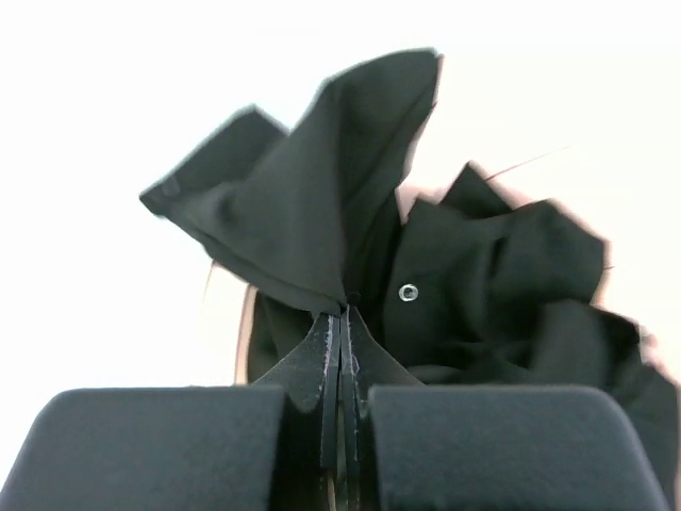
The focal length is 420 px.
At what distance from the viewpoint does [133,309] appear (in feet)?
0.995

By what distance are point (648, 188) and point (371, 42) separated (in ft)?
0.740

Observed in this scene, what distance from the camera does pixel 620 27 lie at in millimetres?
322

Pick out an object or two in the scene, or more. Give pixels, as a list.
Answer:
- shirt [319, 192]

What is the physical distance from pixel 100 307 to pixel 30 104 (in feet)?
0.512

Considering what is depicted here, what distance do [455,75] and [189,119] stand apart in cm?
19.8

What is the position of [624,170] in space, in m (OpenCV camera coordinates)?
(0.196, -0.063, 0.290)

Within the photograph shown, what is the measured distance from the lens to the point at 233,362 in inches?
12.04

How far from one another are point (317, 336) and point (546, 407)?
8.0 centimetres

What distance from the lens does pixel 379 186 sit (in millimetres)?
230

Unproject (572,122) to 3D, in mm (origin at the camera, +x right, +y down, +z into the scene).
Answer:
(164, -99, 297)

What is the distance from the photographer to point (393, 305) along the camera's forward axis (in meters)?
0.264

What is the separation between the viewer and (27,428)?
29.8 centimetres

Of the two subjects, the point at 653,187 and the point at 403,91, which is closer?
the point at 403,91

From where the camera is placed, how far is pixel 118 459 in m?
0.031

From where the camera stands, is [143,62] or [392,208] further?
[143,62]

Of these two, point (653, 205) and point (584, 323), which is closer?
point (584, 323)

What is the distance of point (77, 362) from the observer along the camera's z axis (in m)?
0.300
